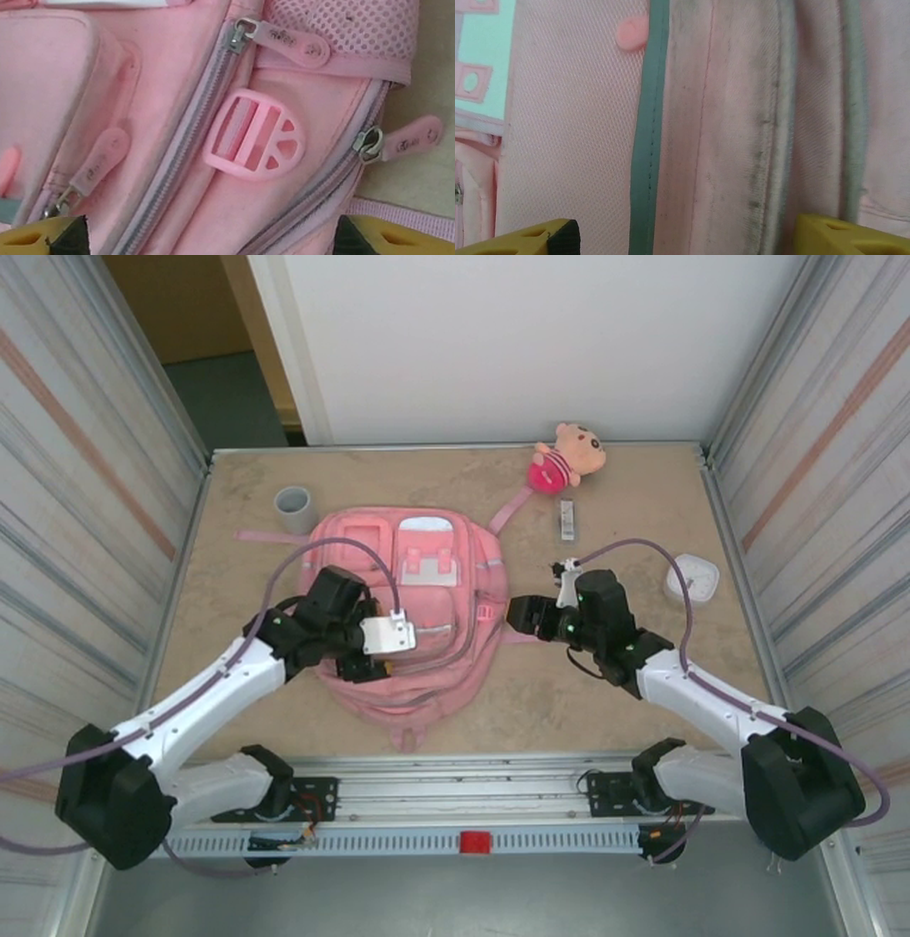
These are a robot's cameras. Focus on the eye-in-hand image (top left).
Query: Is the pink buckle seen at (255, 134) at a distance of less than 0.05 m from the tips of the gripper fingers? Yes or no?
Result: no
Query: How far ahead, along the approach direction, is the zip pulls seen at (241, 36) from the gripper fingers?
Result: 0.098 m
